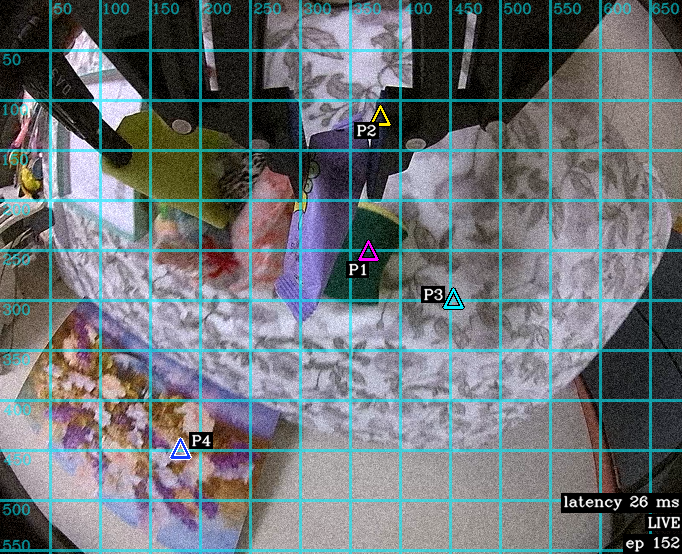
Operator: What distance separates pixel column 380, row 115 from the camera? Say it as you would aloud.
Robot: Seven centimetres
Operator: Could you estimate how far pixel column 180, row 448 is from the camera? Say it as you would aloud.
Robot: Thirty-two centimetres
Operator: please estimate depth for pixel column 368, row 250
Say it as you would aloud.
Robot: Twenty-three centimetres
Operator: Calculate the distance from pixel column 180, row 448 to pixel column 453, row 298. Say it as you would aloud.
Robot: Fifty-three centimetres
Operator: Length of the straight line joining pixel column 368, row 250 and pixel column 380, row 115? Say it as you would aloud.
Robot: Sixteen centimetres
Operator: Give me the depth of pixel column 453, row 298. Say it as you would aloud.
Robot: Twenty-seven centimetres
